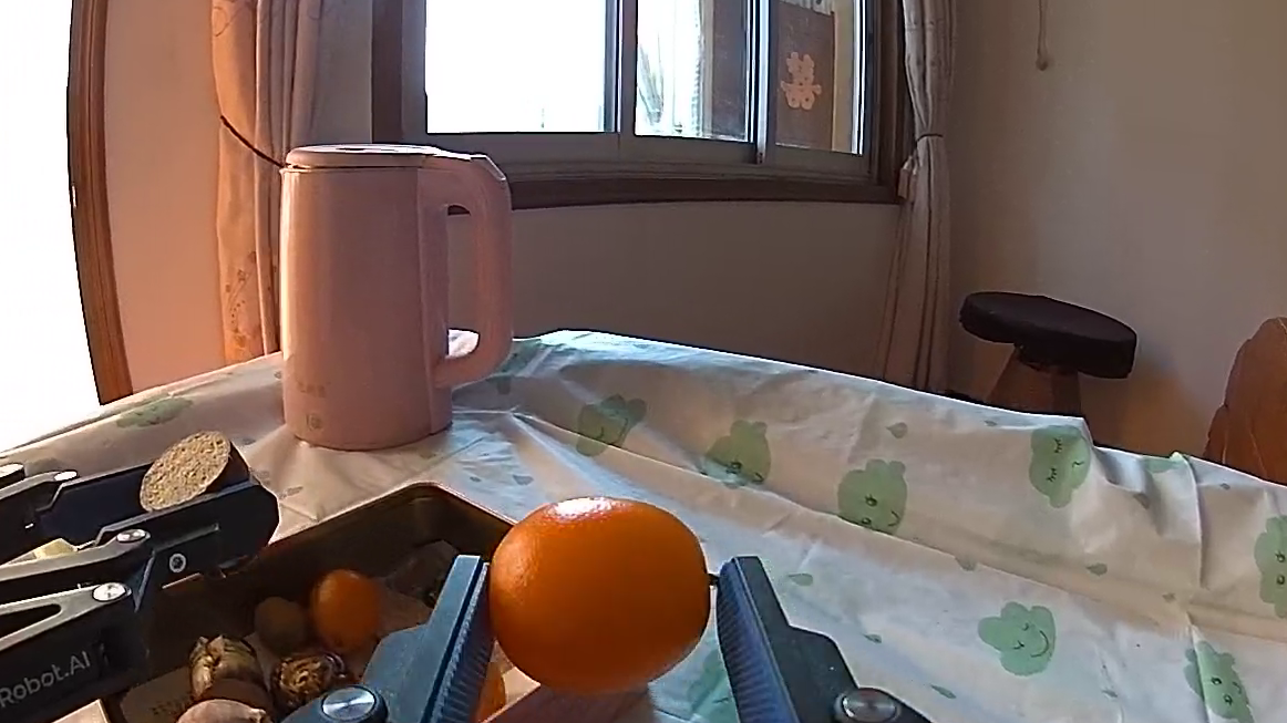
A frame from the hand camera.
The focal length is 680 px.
How much jaw opening does the orange seen at (596, 586) require in metres? Leave out the unit.

0.037

Identify the one closer to the camera: the orange seen at (596, 586) or the pink kettle.

orange

